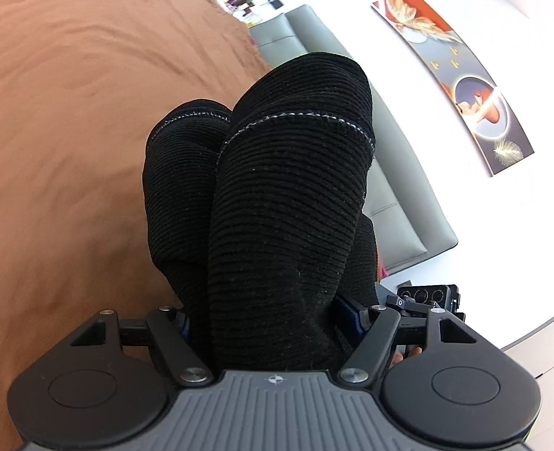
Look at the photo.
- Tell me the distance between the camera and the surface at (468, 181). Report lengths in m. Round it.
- 1.3 m
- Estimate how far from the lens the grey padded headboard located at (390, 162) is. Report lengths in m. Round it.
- 1.5 m
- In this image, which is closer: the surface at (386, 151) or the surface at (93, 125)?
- The surface at (93, 125)
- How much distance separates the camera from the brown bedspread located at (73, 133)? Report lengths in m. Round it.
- 0.2 m
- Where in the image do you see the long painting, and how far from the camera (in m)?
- (465, 85), 1.3 m
